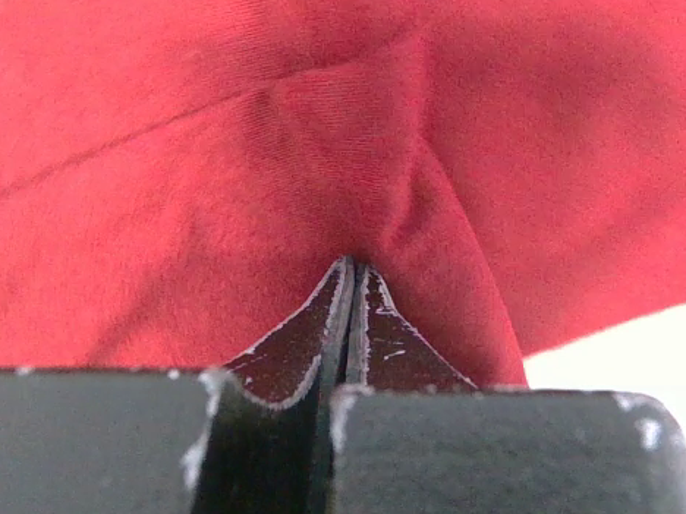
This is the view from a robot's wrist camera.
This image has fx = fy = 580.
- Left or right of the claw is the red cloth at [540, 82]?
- right
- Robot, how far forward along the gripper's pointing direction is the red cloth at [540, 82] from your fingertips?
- around 4.2 cm
